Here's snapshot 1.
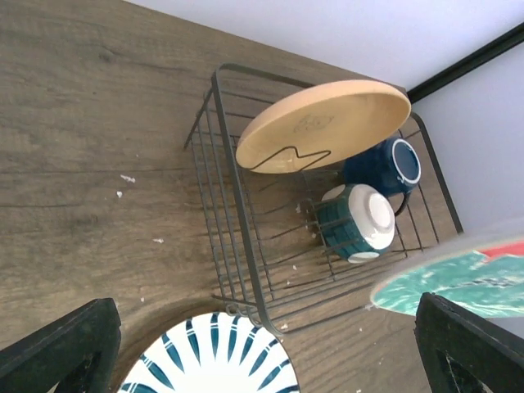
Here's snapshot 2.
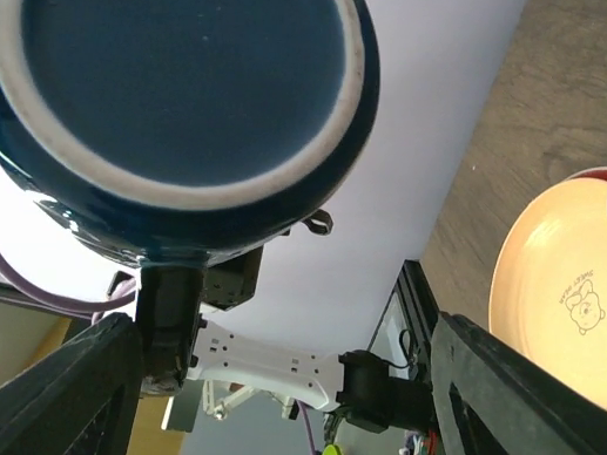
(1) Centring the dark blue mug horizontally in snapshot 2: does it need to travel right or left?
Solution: Right
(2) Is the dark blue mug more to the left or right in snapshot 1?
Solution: Right
